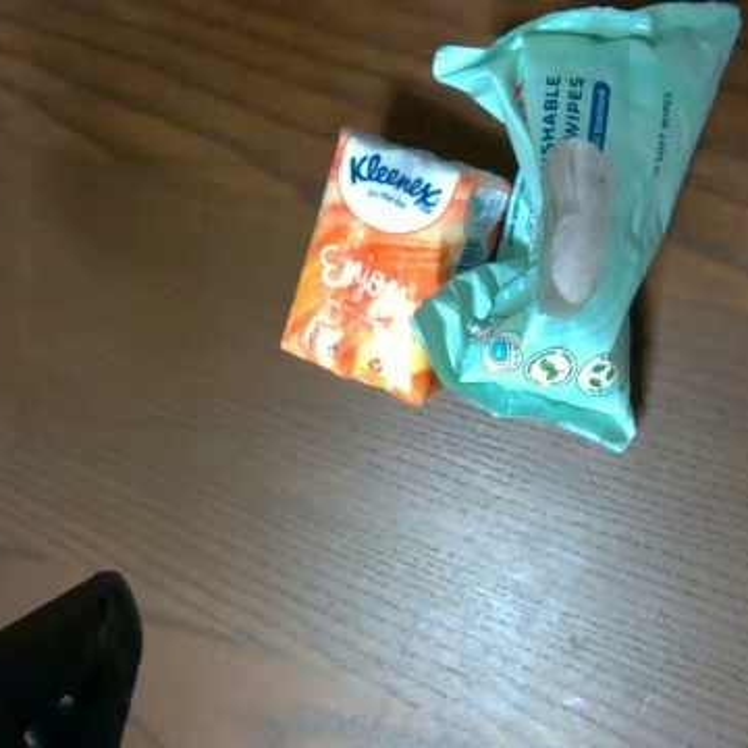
(1) If the teal wipes packet at pixel 578,229 tows the orange Kleenex pack behind it, which way is the pair heading in the image, right or left?
Solution: right
(2) Starting at the middle of the photo, does the path to the teal wipes packet at pixel 578,229 head towards or away from the right border?
Solution: towards
